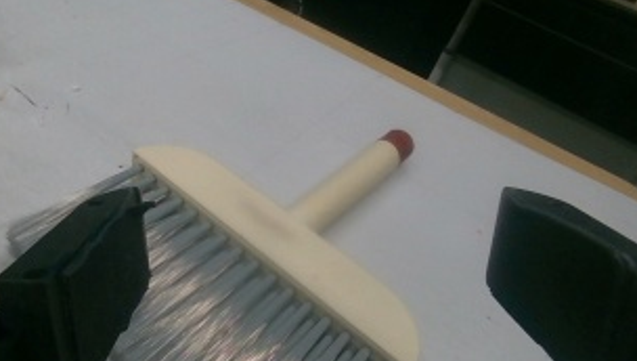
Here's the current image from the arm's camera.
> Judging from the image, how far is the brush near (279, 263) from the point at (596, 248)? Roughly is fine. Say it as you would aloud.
Thirteen centimetres
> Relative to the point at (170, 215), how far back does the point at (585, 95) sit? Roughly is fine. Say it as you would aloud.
One hundred thirty-one centimetres
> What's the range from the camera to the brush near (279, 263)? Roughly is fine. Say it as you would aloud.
Nineteen centimetres
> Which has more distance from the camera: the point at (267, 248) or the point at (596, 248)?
The point at (267, 248)
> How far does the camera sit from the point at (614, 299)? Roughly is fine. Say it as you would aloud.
Seven centimetres
